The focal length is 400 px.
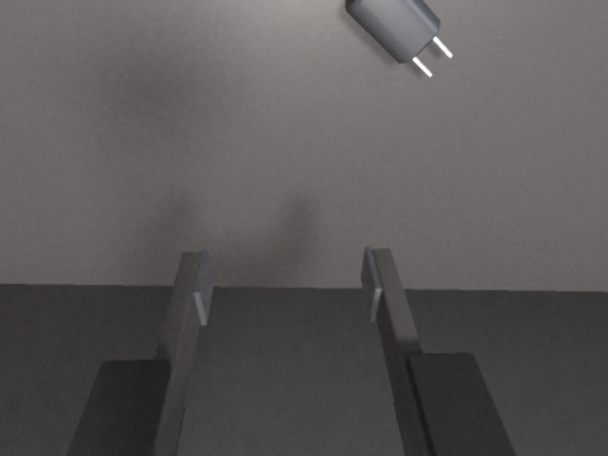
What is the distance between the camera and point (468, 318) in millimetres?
704

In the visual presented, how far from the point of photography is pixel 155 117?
0.775 feet

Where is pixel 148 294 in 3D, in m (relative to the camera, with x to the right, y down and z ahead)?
(-0.271, 0.115, 0.693)

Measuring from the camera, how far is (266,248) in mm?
314

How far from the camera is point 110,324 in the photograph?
64.3 centimetres

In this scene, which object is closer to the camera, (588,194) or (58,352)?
(588,194)

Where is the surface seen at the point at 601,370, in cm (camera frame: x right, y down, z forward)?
(46.5, 22.3, 64.7)

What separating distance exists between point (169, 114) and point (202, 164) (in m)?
0.037

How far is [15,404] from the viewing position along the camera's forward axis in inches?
21.27

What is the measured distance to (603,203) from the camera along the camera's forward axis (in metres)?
0.298

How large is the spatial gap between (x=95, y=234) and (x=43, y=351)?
42.8 cm

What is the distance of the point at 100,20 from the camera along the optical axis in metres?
0.200

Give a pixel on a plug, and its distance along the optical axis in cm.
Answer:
(398,27), 18.9 cm

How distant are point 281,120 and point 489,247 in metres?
0.197

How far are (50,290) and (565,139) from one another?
2.481 feet

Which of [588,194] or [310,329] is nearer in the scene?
[588,194]

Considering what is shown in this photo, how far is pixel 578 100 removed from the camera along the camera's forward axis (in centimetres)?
24.3
